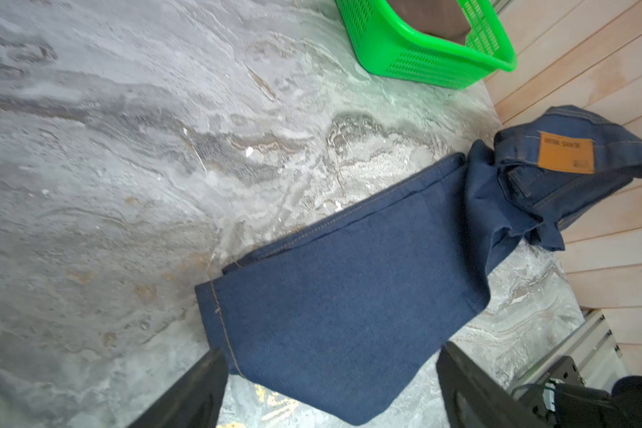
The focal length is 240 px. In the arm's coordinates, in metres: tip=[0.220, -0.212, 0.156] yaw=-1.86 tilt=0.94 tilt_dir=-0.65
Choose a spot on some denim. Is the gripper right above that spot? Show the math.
Denim: at (330, 313)
Spot straight below the gripper: (258, 342)
Error right in the image ≈ 0.068 m
Error up in the image ≈ 0.023 m
Image right, in the arm's axes = (cos(yaw), sin(yaw)) = (cos(-1.86), sin(-1.86)) = (-0.285, -0.958)
Image up, in the arm's axes = (-sin(yaw), cos(yaw)) = (0.958, -0.285)
Move = error right * image right + error up * image up = 0.068 * (-0.285, -0.958) + 0.023 * (0.958, -0.285) = (0.003, -0.072) m
New position = tip + move = (0.220, -0.212) + (0.003, -0.072) = (0.223, -0.284) m
Length of the move = sqrt(0.003^2 + (-0.072)^2) = 0.072 m
Lined up (within 0.02 m)? 0.072 >= 0.02, so no
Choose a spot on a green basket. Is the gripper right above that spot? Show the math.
Green basket: at (397, 52)
Spot straight below the gripper: (258, 342)
Error right in the image ≈ 0.151 m
Error up in the image ≈ 0.361 m
Image right, in the arm's axes = (cos(yaw), sin(yaw)) = (cos(-1.86), sin(-1.86)) = (-0.285, -0.958)
Image up, in the arm's axes = (-sin(yaw), cos(yaw)) = (0.958, -0.285)
Move = error right * image right + error up * image up = 0.151 * (-0.285, -0.958) + 0.361 * (0.958, -0.285) = (0.303, -0.248) m
New position = tip + move = (0.220, -0.212) + (0.303, -0.248) = (0.523, -0.460) m
Length of the move = sqrt(0.303^2 + (-0.248)^2) = 0.392 m
Lined up (within 0.02 m)? 0.392 >= 0.02, so no
